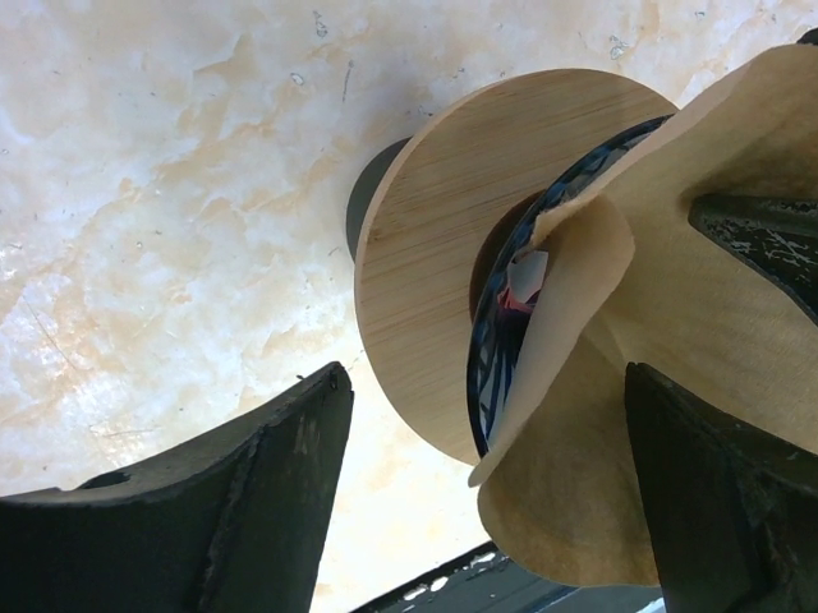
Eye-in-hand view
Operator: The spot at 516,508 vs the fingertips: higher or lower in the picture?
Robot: lower
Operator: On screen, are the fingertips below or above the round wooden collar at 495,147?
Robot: below
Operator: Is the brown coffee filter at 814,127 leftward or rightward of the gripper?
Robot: right
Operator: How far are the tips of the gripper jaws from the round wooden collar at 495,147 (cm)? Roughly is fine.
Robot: approximately 6 centimeters
